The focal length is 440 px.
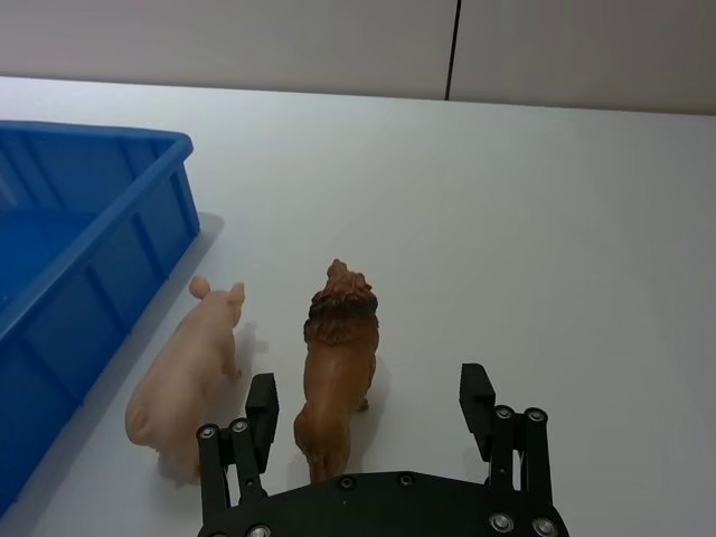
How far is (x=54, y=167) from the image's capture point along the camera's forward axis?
0.321 metres

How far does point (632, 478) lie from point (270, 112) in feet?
1.499

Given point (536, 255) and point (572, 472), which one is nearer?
point (572, 472)

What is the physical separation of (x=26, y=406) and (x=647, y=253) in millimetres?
385

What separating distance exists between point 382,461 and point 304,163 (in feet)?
0.942

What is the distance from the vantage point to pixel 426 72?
500 millimetres

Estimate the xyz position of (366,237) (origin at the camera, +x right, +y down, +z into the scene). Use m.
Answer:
(0.007, -0.024, 0.335)

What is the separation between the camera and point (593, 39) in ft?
1.482

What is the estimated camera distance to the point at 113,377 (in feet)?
0.789

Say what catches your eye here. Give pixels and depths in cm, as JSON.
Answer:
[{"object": "blue bin", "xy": [113, 139], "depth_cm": 29.9}, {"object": "pig doll", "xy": [188, 384], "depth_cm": 18.5}]

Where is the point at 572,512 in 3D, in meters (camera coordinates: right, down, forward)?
(0.094, 0.106, 0.190)

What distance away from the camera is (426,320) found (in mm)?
274

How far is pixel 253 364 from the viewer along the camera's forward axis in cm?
24.9

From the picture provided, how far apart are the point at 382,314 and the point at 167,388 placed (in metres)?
0.136

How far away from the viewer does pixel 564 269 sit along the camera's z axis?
30.8 cm

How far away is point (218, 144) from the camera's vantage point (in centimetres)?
44.2

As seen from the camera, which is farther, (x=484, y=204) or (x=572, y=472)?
(x=484, y=204)

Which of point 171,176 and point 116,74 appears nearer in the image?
point 171,176
